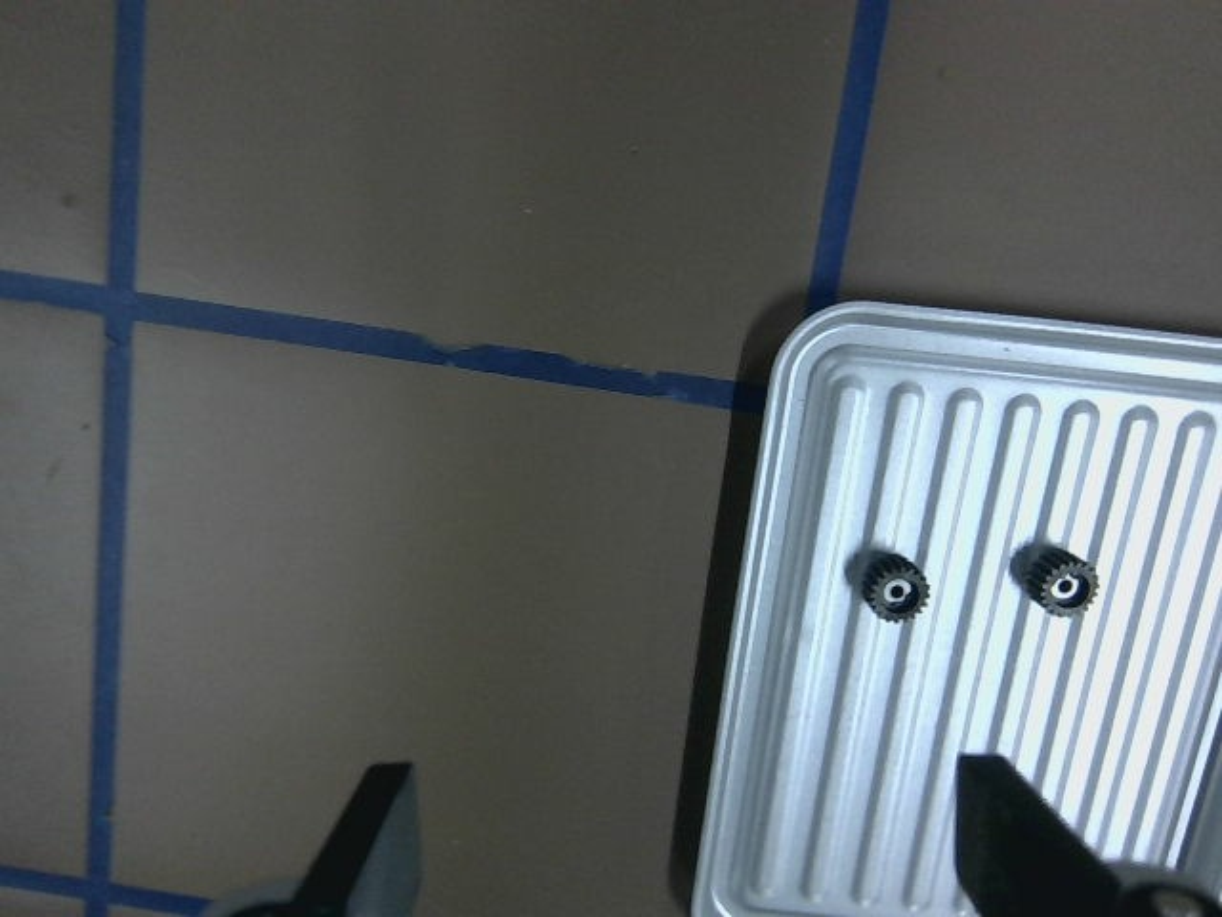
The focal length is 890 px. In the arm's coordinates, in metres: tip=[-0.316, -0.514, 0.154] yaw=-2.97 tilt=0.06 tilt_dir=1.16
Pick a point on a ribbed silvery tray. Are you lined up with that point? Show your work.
Ribbed silvery tray: at (951, 440)
Spot straight below the gripper: (663, 548)
Gap right in the image ≈ 0.099 m
Gap up in the image ≈ 0.039 m
Image right, in the arm's axes = (cos(yaw), sin(yaw)) = (cos(-2.97), sin(-2.97)) = (-0.985, -0.171)
Image up, in the arm's axes = (-sin(yaw), cos(yaw)) = (0.171, -0.985)
Move = gap right · image right + gap up · image up = 0.099 · (-0.985, -0.171) + 0.039 · (0.171, -0.985) = (-0.091, -0.055) m
Target = tip + move = (-0.316, -0.514) + (-0.091, -0.055) = (-0.407, -0.569) m
Distance to move = √((-0.091)² + (-0.055)²) = 0.106 m
Lined up (within 0.02 m)? 0.106 ≥ 0.02, so no
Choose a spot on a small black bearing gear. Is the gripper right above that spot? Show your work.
Small black bearing gear: at (892, 583)
Spot straight below the gripper: (663, 548)
Gap right in the image ≈ 0.079 m
Gap up in the image ≈ -0.010 m
Image right, in the arm's axes = (cos(yaw), sin(yaw)) = (cos(-2.97), sin(-2.97)) = (-0.985, -0.171)
Image up, in the arm's axes = (-sin(yaw), cos(yaw)) = (0.171, -0.985)
Move = gap right · image right + gap up · image up = 0.079 · (-0.985, -0.171) + (-0.010) · (0.171, -0.985) = (-0.080, -0.004) m
Target = tip + move = (-0.316, -0.514) + (-0.080, -0.004) = (-0.396, -0.518) m
Distance to move = √((-0.080)² + (-0.004)²) = 0.080 m
Lined up (within 0.02 m)? 0.080 ≥ 0.02, so no
